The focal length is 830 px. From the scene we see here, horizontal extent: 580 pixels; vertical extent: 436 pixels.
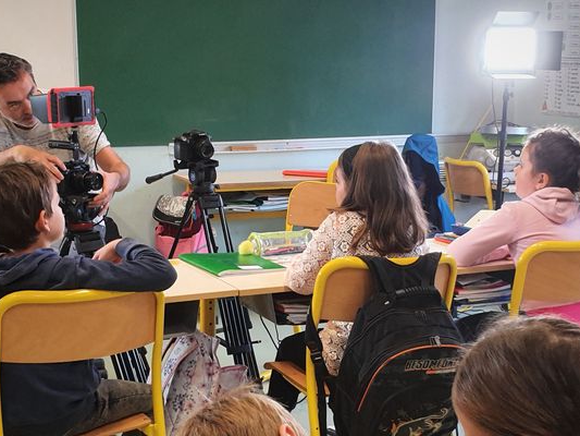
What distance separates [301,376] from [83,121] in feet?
3.83

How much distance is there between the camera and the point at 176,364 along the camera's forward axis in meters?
2.52

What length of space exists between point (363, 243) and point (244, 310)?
41.2 inches

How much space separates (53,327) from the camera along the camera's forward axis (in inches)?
75.1

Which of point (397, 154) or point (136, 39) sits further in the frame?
point (136, 39)

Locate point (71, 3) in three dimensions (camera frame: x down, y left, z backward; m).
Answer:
(-1.23, 1.26, -4.74)

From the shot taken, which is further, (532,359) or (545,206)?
(545,206)

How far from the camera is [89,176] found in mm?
2669

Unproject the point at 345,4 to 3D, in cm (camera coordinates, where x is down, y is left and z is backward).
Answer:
(-140, -36, -545)

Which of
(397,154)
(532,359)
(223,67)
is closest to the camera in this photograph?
(532,359)

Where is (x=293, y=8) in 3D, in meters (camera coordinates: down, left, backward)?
(-1.34, -0.02, -5.31)

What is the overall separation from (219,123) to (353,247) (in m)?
3.01

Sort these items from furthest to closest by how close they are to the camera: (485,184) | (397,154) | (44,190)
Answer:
(485,184), (397,154), (44,190)

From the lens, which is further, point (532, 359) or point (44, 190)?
point (44, 190)

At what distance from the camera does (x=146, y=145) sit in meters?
5.07

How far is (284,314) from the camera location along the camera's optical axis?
8.60 ft

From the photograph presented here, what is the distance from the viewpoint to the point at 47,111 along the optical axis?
285cm

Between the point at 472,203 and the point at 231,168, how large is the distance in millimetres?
1794

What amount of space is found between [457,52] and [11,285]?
449 cm

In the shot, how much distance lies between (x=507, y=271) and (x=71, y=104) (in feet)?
5.31

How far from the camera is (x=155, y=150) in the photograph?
5.09 metres

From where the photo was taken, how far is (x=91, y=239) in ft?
8.97

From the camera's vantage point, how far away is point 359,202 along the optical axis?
95.2 inches
